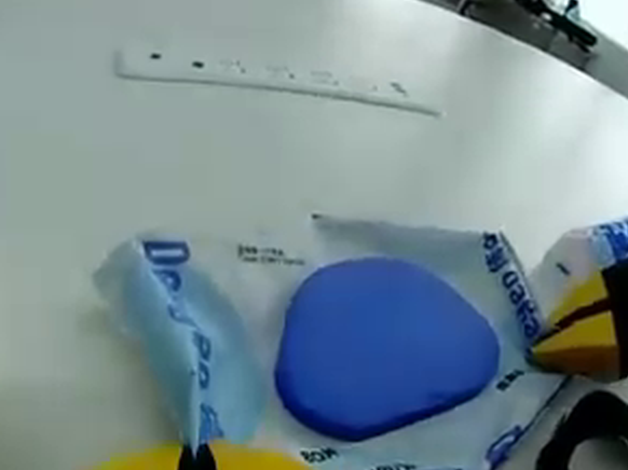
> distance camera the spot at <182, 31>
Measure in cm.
~29.7 centimeters
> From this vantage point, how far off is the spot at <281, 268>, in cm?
~16.0 centimeters
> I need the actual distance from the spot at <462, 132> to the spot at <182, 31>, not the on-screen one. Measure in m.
~0.215 meters
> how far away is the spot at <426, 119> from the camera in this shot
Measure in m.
~0.302 meters
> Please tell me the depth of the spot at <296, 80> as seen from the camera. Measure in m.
~0.281 meters
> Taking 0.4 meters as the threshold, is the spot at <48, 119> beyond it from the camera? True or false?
False
